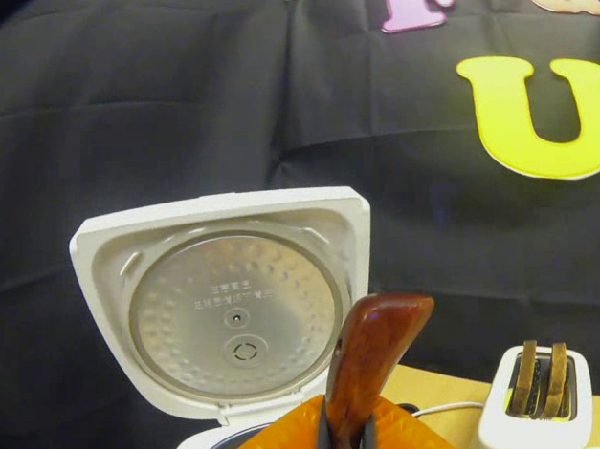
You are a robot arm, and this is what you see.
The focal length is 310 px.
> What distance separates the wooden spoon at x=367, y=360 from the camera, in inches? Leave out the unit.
3.5
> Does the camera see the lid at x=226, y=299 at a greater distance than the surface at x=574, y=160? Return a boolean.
False
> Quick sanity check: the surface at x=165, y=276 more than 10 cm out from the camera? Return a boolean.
True
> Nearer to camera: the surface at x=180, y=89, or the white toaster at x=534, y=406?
white toaster at x=534, y=406
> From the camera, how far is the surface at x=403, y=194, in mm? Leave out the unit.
695
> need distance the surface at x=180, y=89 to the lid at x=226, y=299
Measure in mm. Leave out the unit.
806
